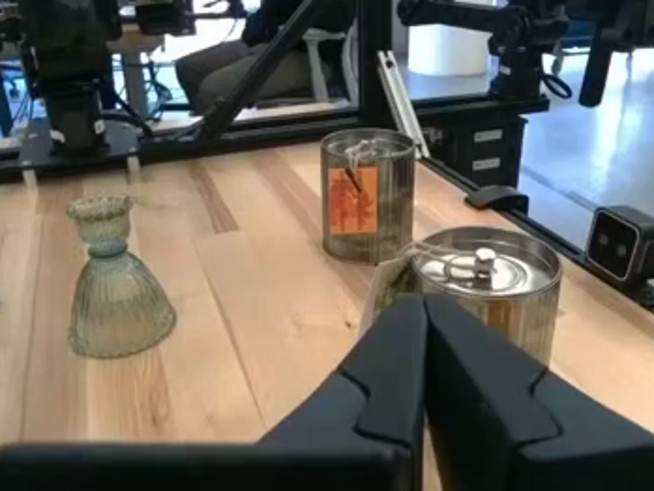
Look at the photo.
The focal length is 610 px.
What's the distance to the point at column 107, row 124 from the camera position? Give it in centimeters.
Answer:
77.6 cm
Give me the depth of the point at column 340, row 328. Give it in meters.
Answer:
0.432 m
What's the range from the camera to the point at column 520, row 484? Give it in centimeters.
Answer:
5.8 cm
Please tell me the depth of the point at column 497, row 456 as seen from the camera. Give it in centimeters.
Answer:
6.4 cm
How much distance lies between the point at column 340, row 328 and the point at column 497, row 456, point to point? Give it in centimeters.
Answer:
37.0 cm
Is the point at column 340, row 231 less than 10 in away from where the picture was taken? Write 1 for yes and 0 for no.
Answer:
0
